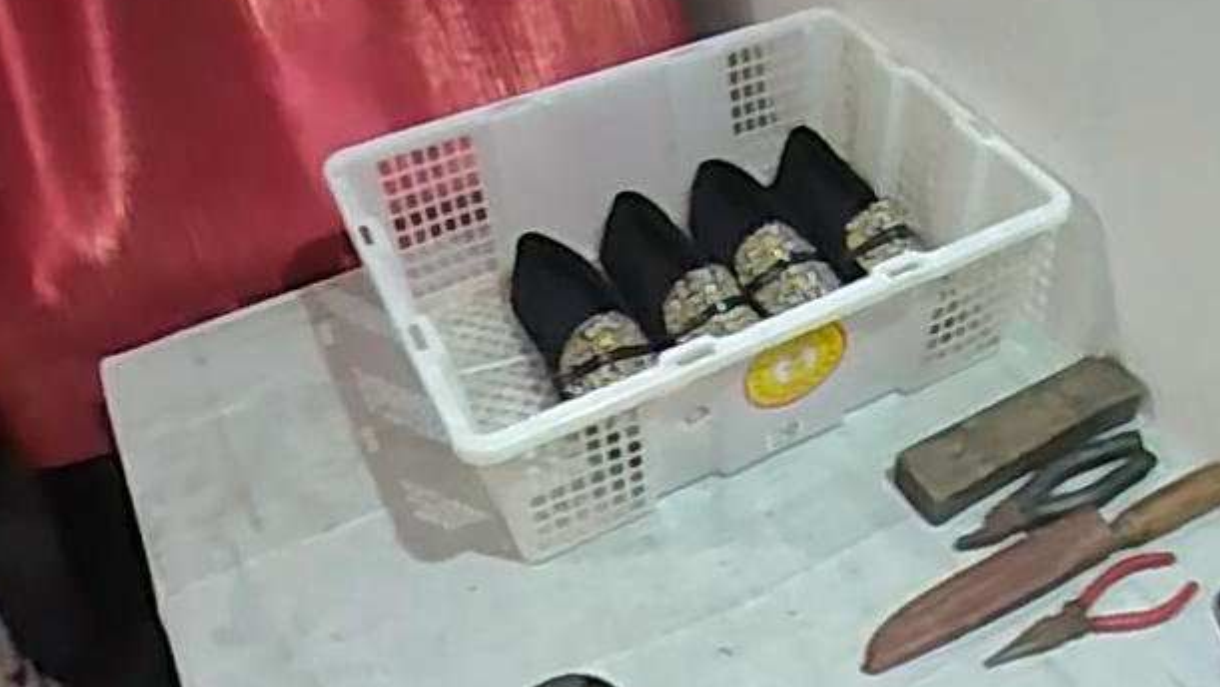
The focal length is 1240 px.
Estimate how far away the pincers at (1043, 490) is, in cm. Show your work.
Edges: (953, 546), (1147, 448)
Physical size across the view ≈ 15.9 cm
Apparent size = √((1147 - 953)² + (546 - 448)²) = 217 px
Depth = focal length · physical size / apparent size = 1240 · 15.9 / 217 = 90.9 cm
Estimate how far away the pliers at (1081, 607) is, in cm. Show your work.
Edges: (988, 657), (1185, 607)
Physical size across the view ≈ 13.7 cm
Apparent size = √((1185 - 988)² + (657 - 607)²) = 203 px
Depth = focal length · physical size / apparent size = 1240 · 13.7 / 203 = 83.7 cm
